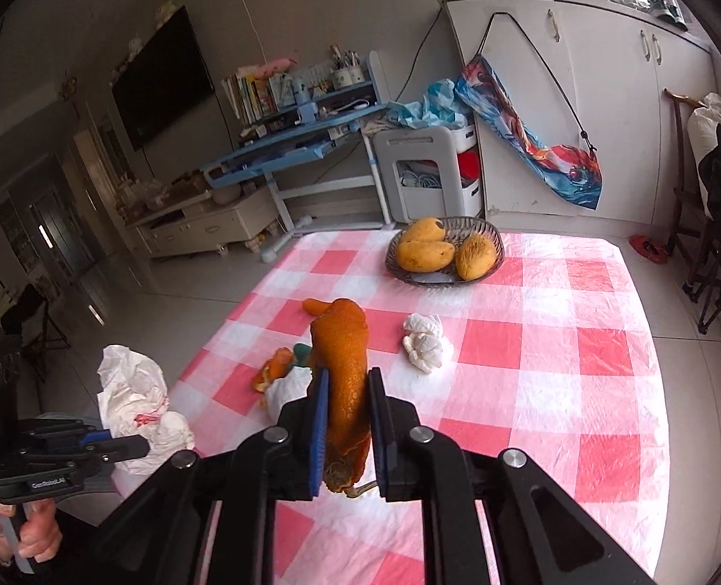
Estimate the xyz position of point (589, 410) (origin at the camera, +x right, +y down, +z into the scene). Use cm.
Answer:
(17.8, 8.8, 16.9)

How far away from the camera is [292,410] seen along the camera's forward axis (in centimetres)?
9.5

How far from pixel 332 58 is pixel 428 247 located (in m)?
1.31

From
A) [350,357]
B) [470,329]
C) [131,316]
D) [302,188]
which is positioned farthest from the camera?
[131,316]

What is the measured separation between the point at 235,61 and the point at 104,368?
70.43 inches

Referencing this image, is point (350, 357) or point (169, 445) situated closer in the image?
point (350, 357)

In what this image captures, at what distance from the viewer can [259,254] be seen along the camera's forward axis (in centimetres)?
159.2

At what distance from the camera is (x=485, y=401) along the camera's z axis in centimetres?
21.1

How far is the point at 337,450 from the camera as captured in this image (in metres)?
0.10

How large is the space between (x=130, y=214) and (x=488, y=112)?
9.053ft

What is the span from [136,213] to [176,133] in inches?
32.31

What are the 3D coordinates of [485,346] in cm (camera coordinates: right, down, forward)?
(11.3, 4.7, 25.2)

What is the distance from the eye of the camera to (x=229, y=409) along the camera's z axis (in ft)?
0.87

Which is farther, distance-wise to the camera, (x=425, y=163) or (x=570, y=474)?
(x=425, y=163)

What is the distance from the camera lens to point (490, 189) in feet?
3.47

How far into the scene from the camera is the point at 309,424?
85 millimetres

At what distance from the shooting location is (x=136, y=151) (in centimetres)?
190.4

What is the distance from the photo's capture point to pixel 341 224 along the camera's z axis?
156.2 cm

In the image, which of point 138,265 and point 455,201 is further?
point 138,265

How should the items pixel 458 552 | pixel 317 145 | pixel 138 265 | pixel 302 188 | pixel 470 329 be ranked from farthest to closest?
pixel 138 265, pixel 302 188, pixel 317 145, pixel 470 329, pixel 458 552

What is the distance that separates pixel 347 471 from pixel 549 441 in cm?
15.8

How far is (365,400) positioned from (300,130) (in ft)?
3.42

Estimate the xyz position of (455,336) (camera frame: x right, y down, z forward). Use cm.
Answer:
(8.9, 4.1, 27.2)
